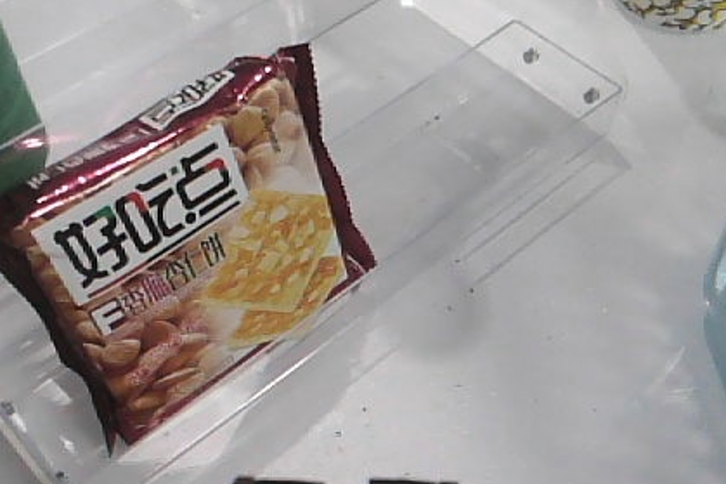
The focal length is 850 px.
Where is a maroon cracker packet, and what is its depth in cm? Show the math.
Location: (182, 242)
Edge pixels: (49, 331), (325, 147)
Size in the image = sqrt((325 - 49)^2 + (331 - 147)^2) = 332 px
Actual size: about 13.3 cm
Depth = focal length * actual size / size in the image = 850 * 13.3 / 332 = 34.1 cm
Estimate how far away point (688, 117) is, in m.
0.484
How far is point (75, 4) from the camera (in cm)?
54.7
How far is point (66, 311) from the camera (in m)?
0.313
